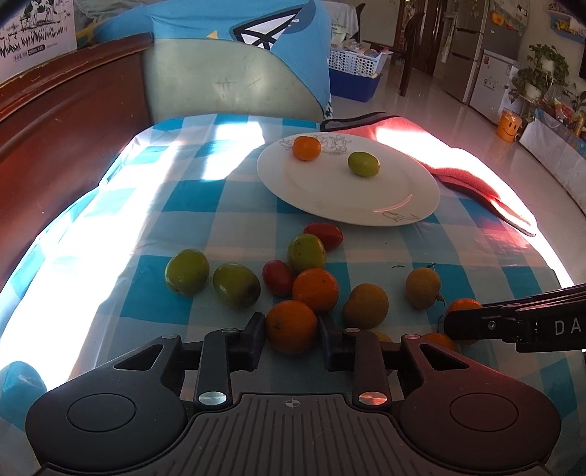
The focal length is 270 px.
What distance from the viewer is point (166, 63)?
34.2 cm

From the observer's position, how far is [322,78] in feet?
1.243

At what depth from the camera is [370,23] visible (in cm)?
305.8

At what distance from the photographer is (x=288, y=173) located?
28.7 centimetres

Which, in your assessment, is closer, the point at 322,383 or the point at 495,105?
the point at 322,383

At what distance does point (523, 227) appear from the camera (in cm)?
26.5

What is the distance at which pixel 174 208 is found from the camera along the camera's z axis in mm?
247

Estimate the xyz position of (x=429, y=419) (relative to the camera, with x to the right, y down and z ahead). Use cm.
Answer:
(3.1, 3.8, 4.9)

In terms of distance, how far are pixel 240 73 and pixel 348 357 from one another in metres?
0.441

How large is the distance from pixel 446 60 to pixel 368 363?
386.0 centimetres

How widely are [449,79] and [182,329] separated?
3.696 m

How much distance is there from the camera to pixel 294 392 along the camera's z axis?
0.475 feet

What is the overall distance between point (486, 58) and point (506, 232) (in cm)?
296.9

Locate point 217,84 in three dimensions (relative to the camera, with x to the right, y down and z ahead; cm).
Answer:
(-12.8, -28.1, 38.1)

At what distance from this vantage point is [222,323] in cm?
17.2

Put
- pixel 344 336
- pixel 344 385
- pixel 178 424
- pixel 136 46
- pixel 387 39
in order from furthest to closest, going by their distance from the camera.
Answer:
pixel 387 39, pixel 136 46, pixel 344 385, pixel 344 336, pixel 178 424

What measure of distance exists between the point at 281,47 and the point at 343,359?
0.429 metres

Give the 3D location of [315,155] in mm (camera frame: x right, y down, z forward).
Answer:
(25, -114, 305)

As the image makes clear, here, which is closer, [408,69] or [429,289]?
[429,289]

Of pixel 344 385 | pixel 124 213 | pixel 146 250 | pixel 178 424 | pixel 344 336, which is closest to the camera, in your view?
pixel 178 424

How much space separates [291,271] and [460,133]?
1968 millimetres

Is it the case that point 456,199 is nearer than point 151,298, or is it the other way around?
point 151,298

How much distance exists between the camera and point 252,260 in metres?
0.210
